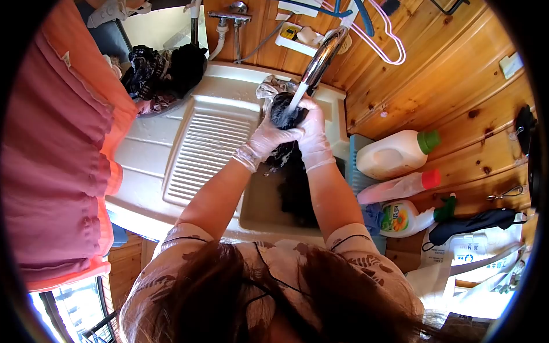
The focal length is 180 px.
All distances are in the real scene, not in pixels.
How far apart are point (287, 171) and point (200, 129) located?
35.0 cm

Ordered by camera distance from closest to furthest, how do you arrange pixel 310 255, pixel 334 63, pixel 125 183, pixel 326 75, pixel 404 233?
pixel 310 255 < pixel 404 233 < pixel 125 183 < pixel 334 63 < pixel 326 75

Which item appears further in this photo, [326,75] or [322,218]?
[326,75]

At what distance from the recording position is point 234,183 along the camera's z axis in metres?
0.336

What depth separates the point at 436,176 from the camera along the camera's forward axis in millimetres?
278

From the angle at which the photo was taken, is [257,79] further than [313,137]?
Yes

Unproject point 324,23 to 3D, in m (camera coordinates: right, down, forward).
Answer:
(0.140, -0.405, 0.349)

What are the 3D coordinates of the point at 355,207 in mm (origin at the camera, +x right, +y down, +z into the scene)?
(158, 71, 317)

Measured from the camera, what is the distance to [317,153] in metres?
0.356

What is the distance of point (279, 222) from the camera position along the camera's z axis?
652mm

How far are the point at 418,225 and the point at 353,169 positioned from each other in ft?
0.906

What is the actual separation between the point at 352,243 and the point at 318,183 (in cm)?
14.2

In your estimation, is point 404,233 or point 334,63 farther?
point 334,63

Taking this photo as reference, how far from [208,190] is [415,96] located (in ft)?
1.736

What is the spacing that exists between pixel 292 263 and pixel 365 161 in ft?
1.215

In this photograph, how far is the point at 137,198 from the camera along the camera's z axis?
42.4 cm

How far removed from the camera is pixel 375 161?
0.450 metres

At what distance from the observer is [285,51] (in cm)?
48.6

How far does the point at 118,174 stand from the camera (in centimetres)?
27.9

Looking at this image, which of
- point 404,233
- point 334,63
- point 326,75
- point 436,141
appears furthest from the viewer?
point 326,75

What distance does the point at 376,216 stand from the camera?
0.487 metres

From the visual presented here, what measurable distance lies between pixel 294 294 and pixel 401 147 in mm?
393

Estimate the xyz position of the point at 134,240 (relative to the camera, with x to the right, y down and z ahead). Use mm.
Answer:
(-1022, 516, 935)
